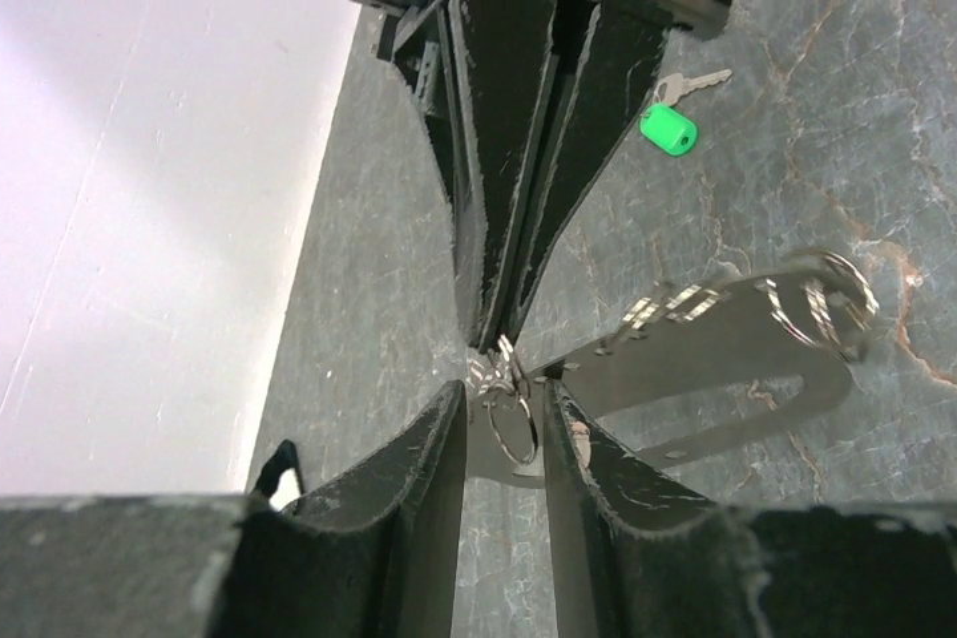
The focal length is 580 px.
Suppose someone pokes the key near (675,87) so it slides left in the picture; does it go away from the centre or toward the centre of the frame?
Toward the centre.
Should a person facing the camera turn right to look at the key near (675,87)?
No.
